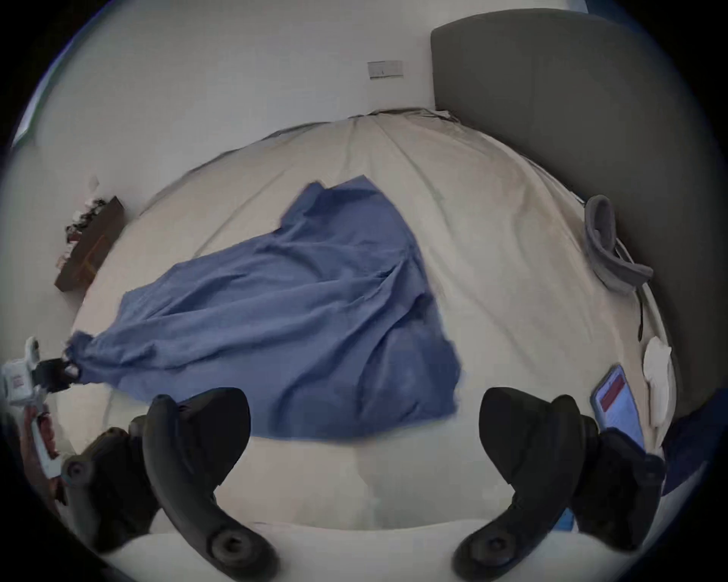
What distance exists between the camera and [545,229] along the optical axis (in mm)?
268

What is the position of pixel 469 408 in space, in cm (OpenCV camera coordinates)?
(9.4, 10.3, 15.8)

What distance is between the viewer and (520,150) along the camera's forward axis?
447mm

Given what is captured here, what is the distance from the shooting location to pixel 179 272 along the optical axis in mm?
325

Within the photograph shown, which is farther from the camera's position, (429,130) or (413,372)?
(429,130)

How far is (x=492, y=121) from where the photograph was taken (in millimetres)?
509

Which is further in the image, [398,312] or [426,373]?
[398,312]

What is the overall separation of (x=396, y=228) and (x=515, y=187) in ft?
1.00

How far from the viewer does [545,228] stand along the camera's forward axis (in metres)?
0.27

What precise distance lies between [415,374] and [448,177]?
15.21 inches

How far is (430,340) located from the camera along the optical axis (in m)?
0.20

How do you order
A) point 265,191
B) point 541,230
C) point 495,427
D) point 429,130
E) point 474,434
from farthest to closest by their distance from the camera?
1. point 429,130
2. point 265,191
3. point 541,230
4. point 474,434
5. point 495,427

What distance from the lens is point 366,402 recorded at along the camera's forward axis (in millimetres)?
171

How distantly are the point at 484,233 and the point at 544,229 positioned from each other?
129 millimetres

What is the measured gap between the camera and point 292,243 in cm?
29.7

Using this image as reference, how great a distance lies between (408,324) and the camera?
0.685 feet

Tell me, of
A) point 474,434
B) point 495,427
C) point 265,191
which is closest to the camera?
point 495,427

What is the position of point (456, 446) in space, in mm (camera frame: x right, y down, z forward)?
(78, 131, 140)

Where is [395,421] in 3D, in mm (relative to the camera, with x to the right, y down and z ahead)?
(26, 109, 159)

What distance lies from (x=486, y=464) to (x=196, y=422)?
207mm

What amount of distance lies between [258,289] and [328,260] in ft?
0.34

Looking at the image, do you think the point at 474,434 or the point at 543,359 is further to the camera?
the point at 543,359

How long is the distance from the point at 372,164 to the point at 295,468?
551 millimetres
